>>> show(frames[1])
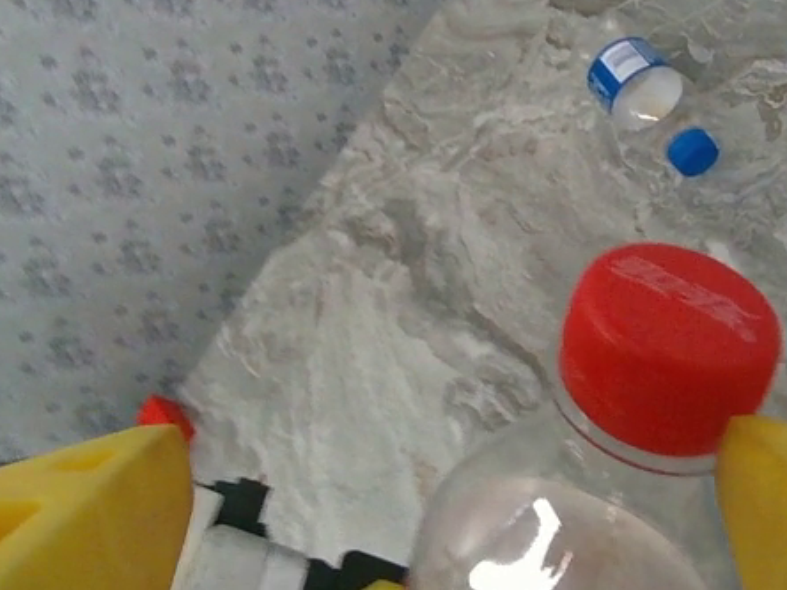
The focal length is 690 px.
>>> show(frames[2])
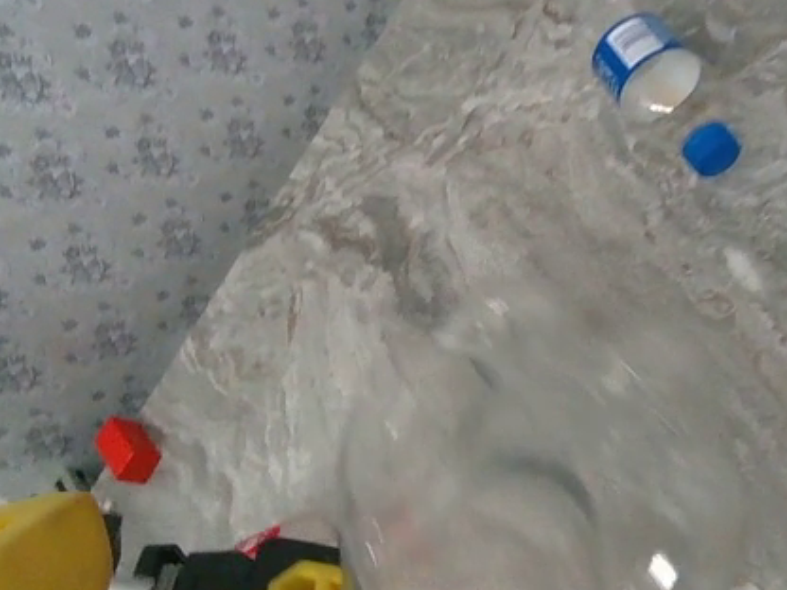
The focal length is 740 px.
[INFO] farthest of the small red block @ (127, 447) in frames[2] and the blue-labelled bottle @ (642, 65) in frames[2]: small red block
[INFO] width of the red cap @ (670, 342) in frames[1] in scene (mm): 28
